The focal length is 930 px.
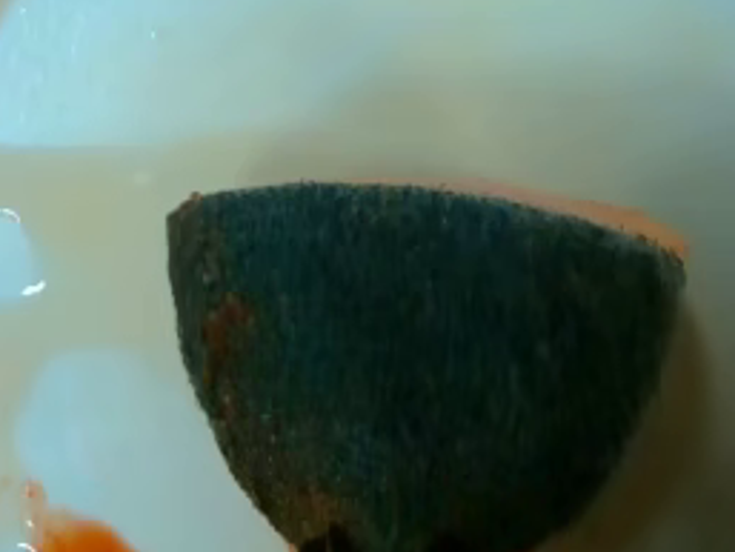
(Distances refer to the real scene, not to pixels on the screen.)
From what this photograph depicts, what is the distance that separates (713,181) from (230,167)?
69mm

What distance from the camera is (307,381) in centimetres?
9.6

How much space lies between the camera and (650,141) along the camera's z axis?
0.132 meters

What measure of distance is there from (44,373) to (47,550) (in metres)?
0.023

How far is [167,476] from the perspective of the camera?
0.126 meters

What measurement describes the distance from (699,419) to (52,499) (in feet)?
0.298

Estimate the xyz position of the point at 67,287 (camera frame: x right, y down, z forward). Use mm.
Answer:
(-38, 1, 119)

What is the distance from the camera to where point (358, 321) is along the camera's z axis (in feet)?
0.315

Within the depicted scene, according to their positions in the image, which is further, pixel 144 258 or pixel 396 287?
pixel 144 258

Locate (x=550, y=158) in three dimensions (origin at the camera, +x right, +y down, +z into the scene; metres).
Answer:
(0.026, -0.017, 0.130)

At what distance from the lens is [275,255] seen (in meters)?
0.099

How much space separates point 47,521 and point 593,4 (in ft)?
0.337

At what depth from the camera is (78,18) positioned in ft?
0.383

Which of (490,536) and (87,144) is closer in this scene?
(490,536)

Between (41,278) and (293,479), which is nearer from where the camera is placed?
(293,479)

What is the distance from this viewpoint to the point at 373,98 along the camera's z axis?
125 mm

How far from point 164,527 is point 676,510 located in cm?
7.3

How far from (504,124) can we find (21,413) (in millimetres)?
76

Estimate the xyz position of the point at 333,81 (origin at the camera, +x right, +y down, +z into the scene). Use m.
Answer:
(-0.005, -0.026, 0.124)

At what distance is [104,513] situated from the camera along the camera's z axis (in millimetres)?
125

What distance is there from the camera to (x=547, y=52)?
13.0 cm
